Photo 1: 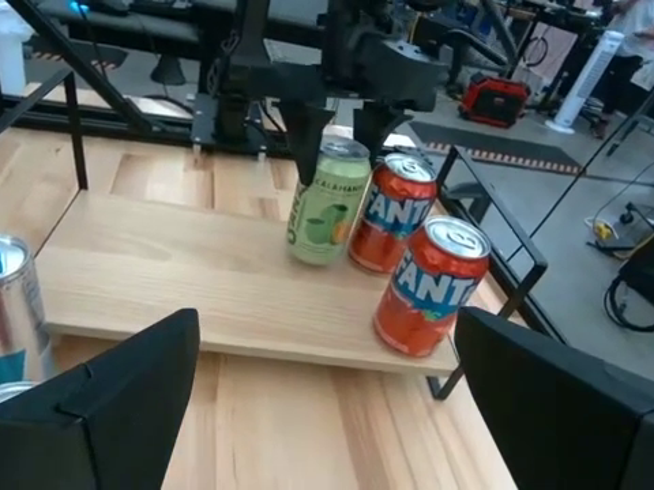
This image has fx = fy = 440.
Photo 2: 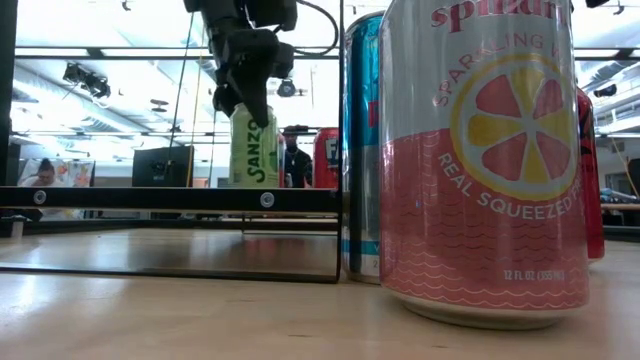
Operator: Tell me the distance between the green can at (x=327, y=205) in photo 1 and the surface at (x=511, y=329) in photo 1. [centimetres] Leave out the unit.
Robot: 34.4
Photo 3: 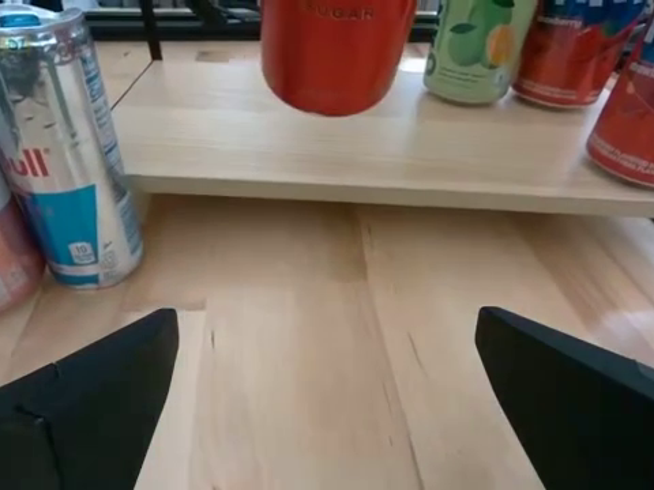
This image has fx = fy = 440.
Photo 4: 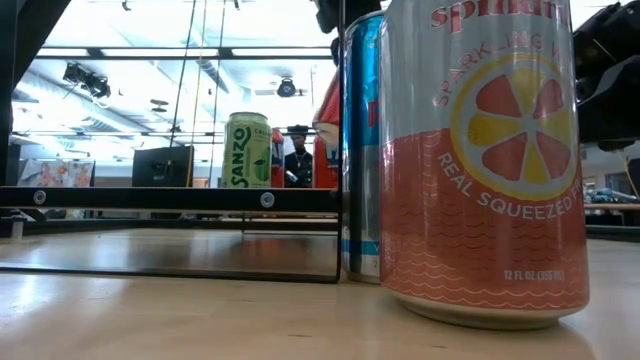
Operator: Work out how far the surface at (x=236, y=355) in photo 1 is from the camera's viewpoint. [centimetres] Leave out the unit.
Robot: 41.3
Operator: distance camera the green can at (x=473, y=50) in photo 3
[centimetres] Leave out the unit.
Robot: 32.1
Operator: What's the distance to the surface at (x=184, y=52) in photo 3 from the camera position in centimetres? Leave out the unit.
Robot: 55.1
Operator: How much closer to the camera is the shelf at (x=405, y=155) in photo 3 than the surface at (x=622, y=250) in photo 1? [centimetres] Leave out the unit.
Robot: 226.7
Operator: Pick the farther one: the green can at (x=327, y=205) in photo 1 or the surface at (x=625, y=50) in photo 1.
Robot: surface at (x=625, y=50) in photo 1
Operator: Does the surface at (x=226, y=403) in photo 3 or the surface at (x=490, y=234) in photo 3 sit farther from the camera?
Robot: surface at (x=490, y=234) in photo 3
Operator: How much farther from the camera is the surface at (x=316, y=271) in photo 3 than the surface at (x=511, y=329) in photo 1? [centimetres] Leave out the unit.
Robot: 16.9
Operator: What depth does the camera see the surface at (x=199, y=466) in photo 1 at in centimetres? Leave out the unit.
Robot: 32.5
